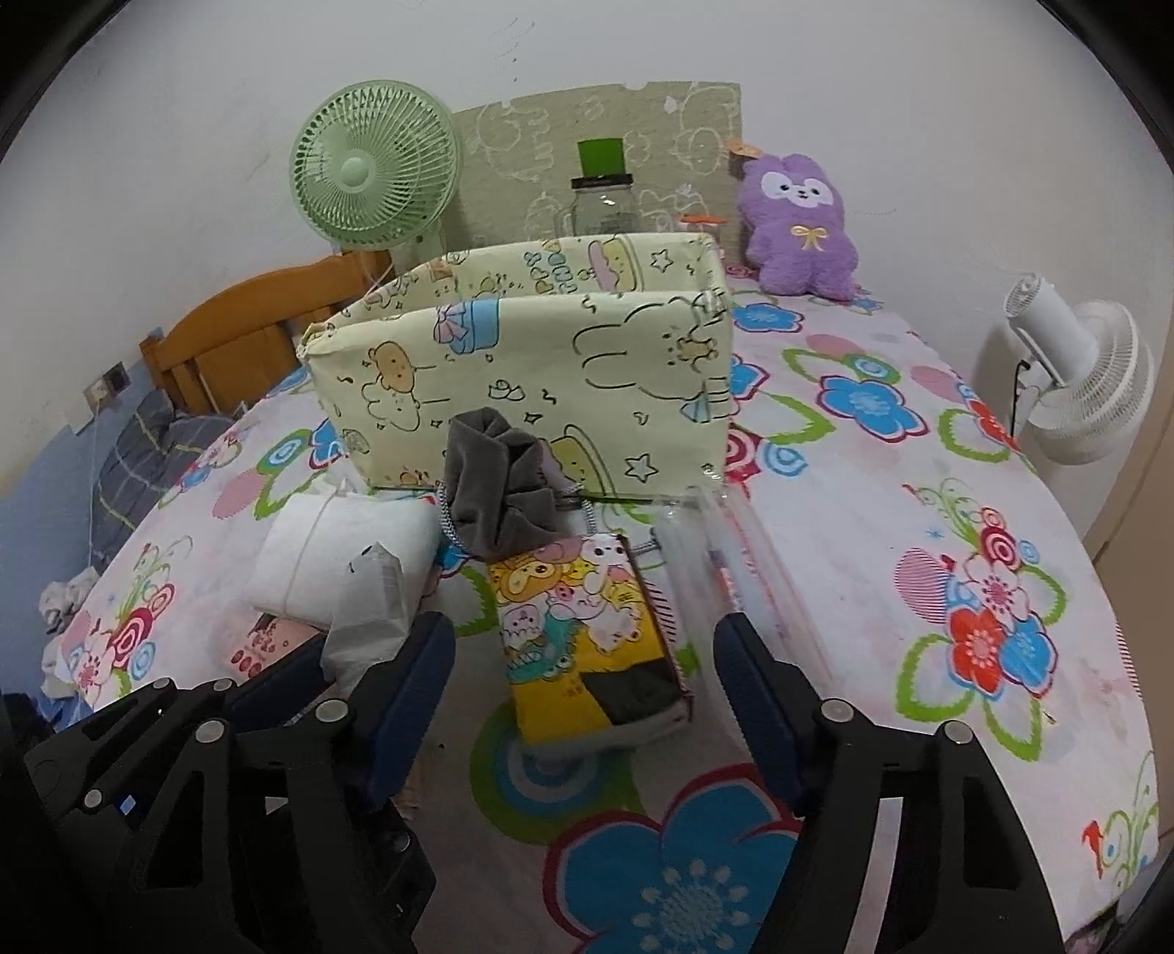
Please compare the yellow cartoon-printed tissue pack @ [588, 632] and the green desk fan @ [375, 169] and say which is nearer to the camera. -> the yellow cartoon-printed tissue pack
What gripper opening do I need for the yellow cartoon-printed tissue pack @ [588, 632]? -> 0.047 meters
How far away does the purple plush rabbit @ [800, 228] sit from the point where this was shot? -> 0.396 meters
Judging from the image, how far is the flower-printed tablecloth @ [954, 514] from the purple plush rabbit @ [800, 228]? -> 0.390 meters
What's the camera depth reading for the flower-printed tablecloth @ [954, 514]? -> 0.171 meters
